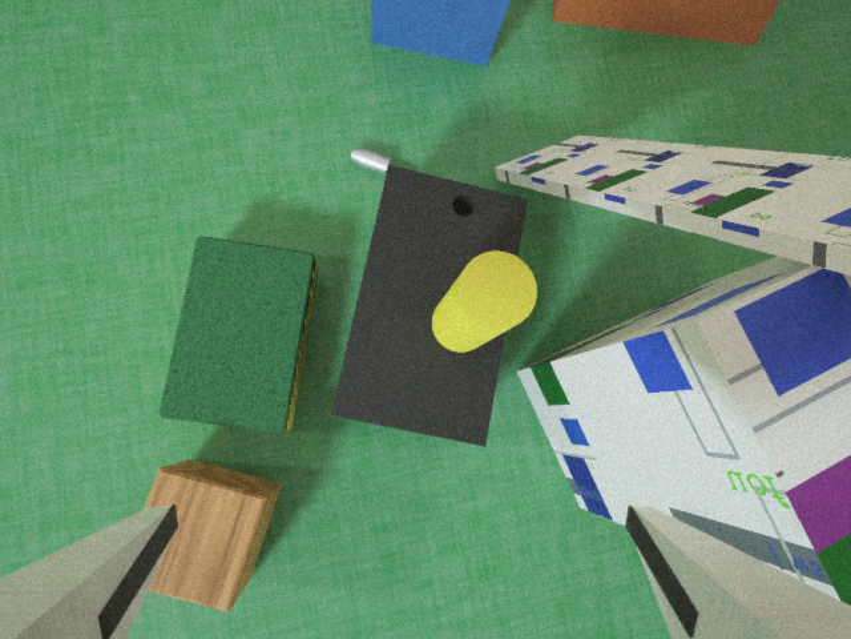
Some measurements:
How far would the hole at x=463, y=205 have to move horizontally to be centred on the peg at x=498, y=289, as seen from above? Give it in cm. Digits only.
5.2

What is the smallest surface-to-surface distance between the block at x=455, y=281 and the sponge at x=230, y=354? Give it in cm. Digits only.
2.1

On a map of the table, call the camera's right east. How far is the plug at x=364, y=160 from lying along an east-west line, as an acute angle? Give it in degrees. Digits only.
18

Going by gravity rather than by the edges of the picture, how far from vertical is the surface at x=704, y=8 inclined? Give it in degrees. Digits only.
30

